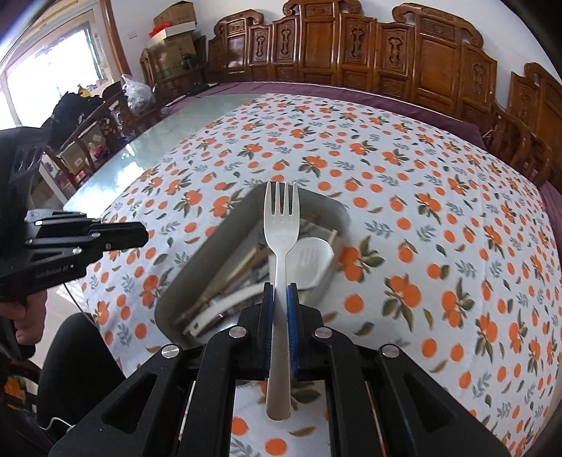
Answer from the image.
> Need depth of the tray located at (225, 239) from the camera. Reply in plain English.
I'd estimate 24.1 cm.
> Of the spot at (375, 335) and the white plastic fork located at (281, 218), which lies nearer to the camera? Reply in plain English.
The closer one is the white plastic fork located at (281, 218).
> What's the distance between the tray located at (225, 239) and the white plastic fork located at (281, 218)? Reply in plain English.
10.7 cm or so.
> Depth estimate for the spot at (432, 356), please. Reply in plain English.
About 15.7 cm.
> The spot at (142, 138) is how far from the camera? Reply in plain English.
Looks like 62.9 cm.
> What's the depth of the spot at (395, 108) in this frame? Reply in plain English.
Roughly 77.2 cm from the viewpoint.
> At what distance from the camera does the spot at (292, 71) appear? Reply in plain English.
Around 111.3 cm.
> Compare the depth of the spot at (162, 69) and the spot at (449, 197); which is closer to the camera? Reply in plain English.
Going with the spot at (449, 197).
